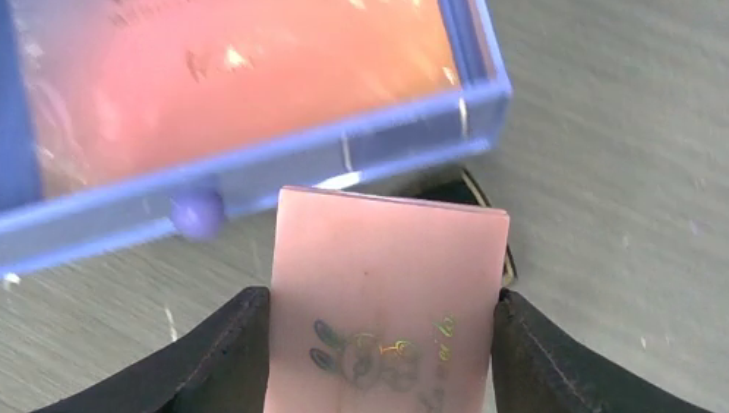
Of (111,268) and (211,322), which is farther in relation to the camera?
(111,268)

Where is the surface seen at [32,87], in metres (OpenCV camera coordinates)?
(-0.135, -0.049, 0.265)

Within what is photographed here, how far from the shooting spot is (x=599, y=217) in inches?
12.58

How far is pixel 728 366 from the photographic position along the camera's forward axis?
30.1 centimetres

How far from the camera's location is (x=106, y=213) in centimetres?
20.7

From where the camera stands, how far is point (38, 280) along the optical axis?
0.362 metres

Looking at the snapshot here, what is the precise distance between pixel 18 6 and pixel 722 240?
34.1cm

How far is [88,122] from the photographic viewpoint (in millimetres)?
259

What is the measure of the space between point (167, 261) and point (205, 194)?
155mm

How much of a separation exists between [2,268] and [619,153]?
28.9 cm

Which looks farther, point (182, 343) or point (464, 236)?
point (464, 236)

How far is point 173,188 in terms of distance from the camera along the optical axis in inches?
7.77

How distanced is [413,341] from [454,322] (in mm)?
10

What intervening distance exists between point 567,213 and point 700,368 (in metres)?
0.101

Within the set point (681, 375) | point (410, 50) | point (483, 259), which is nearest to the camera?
point (483, 259)

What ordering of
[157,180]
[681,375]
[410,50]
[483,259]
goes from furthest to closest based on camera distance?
[681,375] > [410,50] > [157,180] > [483,259]

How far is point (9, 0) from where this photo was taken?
27.2cm

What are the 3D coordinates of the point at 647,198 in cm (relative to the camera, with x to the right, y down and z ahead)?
(14.5, -0.4, 31.7)

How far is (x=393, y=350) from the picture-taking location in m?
0.143

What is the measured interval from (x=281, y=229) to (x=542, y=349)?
0.065m

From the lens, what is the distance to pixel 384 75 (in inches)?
9.61

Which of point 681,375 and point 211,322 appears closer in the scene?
point 211,322

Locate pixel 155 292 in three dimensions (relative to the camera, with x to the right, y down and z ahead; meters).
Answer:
(-0.114, 0.047, 0.351)
